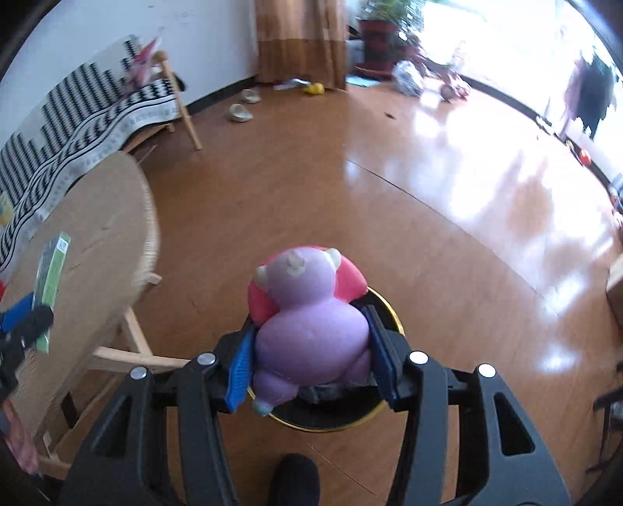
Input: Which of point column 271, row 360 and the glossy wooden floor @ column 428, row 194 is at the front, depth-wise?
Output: Point column 271, row 360.
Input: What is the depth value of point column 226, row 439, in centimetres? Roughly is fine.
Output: 44 centimetres.
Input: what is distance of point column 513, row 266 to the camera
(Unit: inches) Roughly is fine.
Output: 24 inches.
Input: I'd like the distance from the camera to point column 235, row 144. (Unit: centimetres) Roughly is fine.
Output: 111 centimetres.
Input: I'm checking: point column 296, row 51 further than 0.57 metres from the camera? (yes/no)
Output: Yes.
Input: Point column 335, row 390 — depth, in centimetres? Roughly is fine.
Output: 42 centimetres.
